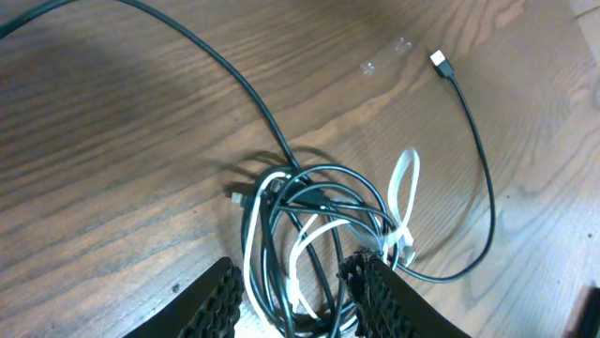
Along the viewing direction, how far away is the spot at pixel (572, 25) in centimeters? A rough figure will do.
Roughly 55 cm.
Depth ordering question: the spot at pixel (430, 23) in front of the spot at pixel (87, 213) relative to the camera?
No.
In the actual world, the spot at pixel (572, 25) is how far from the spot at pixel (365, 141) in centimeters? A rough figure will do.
Roughly 56 cm.
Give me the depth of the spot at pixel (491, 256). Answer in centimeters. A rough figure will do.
Roughly 34 cm.
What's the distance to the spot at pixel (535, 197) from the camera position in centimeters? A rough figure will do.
Roughly 40 cm.
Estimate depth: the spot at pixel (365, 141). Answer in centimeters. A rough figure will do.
Roughly 28 cm.
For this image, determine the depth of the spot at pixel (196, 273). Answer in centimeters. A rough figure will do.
Roughly 20 cm.
